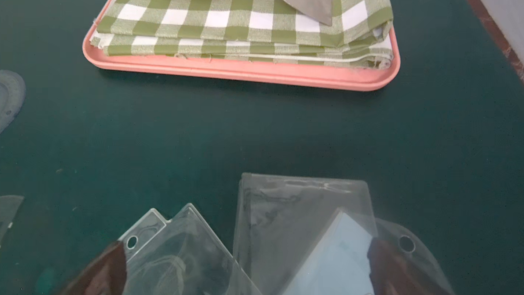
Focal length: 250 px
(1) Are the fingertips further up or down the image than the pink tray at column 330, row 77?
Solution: The fingertips are further down in the image.
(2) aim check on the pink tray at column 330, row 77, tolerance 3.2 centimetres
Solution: no
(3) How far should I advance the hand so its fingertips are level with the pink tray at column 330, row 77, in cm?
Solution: Along the gripper's pointing direction, the pink tray at column 330, row 77 lies ahead of the fingertips by 15.9 centimetres.
